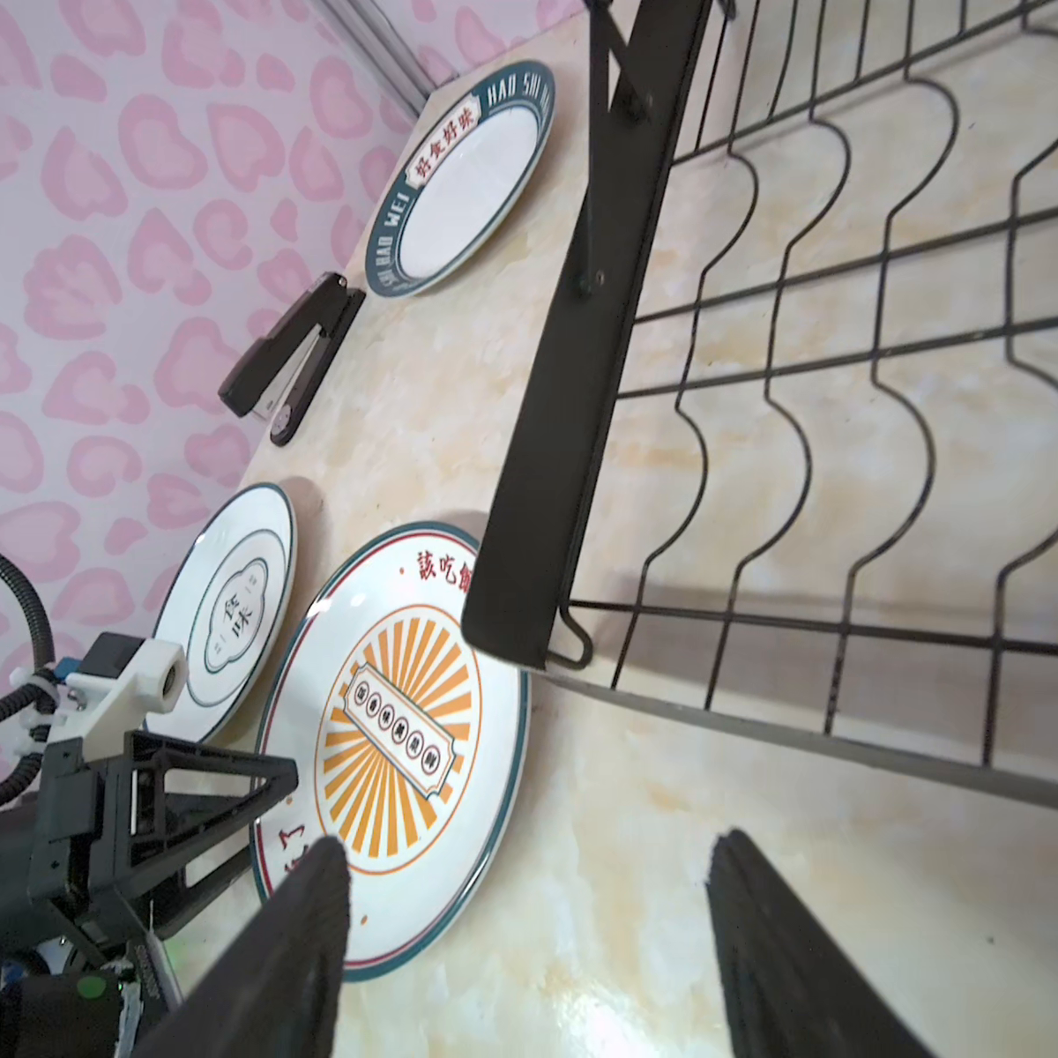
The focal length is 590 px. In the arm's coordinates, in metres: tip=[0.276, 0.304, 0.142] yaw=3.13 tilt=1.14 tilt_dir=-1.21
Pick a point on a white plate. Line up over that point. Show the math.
White plate: pixel (395, 714)
Where the gripper would land: (777, 889)
Gap right in the image ≈ -0.178 m
Gap up in the image ≈ 0.079 m
Image right, in the arm's axes = (cos(yaw), sin(yaw)) = (cos(3.13), sin(3.13)) = (-1.000, 0.012)
Image up, in the arm's axes = (-sin(yaw), cos(yaw)) = (-0.012, -1.000)
Move = gap right × image right + gap up × image up = -0.178 × (-1.000, 0.012) + 0.079 × (-0.012, -1.000) = (0.177, -0.081) m
Goal = tip + move = (0.276, 0.304) + (0.177, -0.081) = (0.453, 0.223) m
Distance to move = √(0.177² + (-0.081)²) = 0.195 m
Lined up already (within 0.02 m)? 0.195 ≥ 0.02, so no
